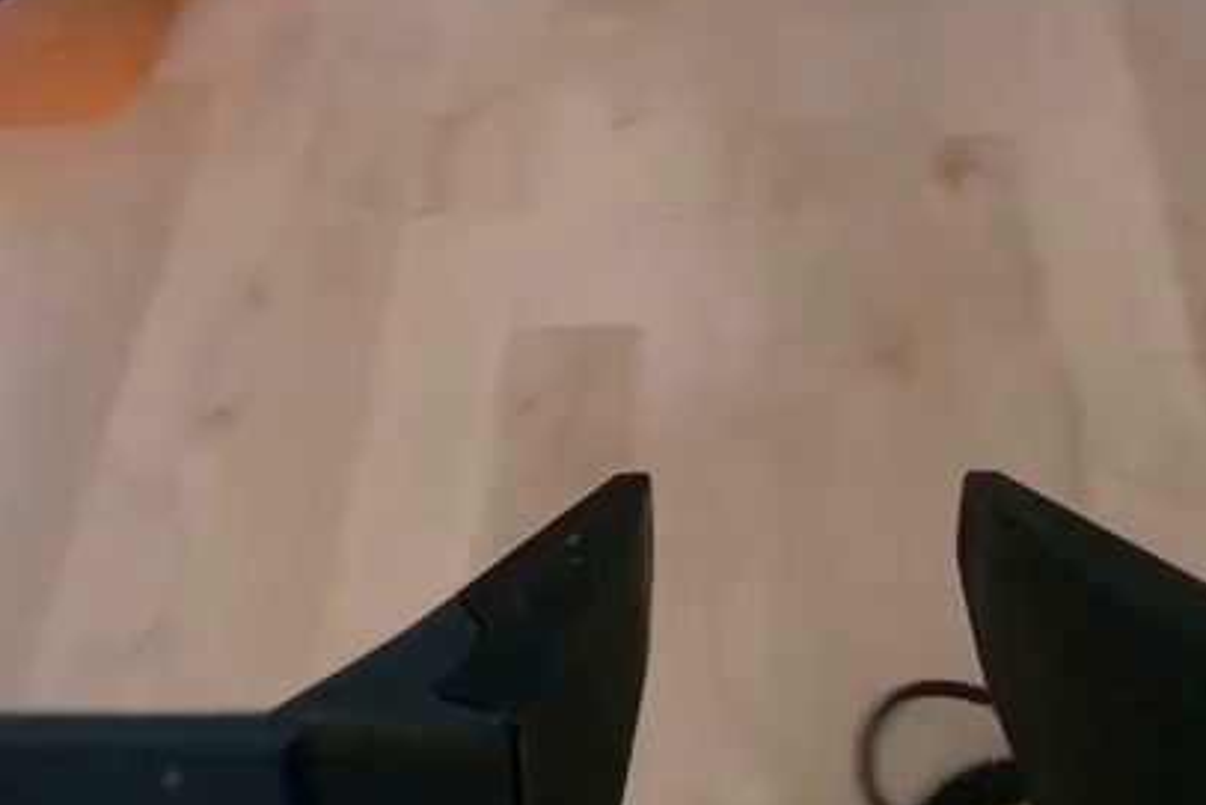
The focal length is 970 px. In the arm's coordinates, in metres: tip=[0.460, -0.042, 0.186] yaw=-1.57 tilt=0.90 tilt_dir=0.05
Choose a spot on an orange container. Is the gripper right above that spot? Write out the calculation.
Orange container: pixel (37, 57)
Where the gripper would land: (798, 781)
Offset right in the picture ≈ -0.284 m
Offset up in the picture ≈ 0.254 m
Picture right, in the arm's axes = (cos(yaw), sin(yaw)) = (cos(-1.57), sin(-1.57)) = (0.001, -1.000)
Picture up, in the arm's axes = (-sin(yaw), cos(yaw)) = (1.000, 0.001)
Move = offset right × picture right + offset up × picture up = -0.284 × (0.001, -1.000) + 0.254 × (1.000, 0.001) = (0.254, 0.284) m
New position = tip + move = (0.460, -0.042) + (0.254, 0.284) = (0.714, 0.242) m
Distance to move = √(0.254² + 0.284²) = 0.381 m
Lined up (within 0.02 m)? 0.381 ≥ 0.02, so no
